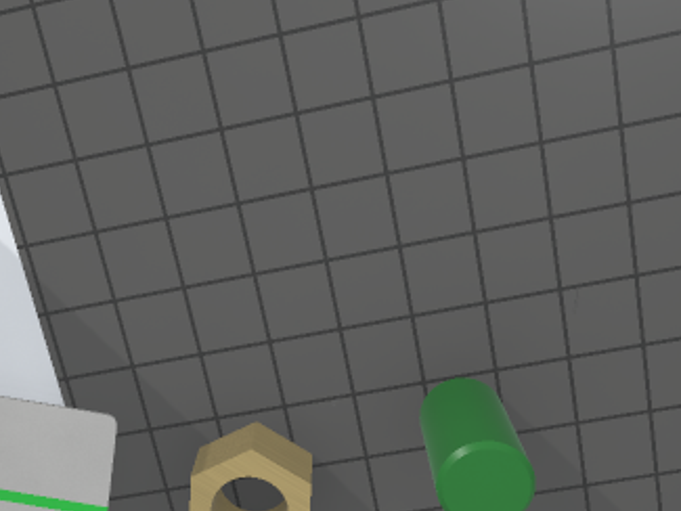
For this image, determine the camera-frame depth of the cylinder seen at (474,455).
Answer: 0.193m
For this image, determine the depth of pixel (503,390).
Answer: 0.232m
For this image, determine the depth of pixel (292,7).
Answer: 0.206m
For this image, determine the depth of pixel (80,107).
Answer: 0.211m
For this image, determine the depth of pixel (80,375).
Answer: 0.229m
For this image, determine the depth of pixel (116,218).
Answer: 0.218m
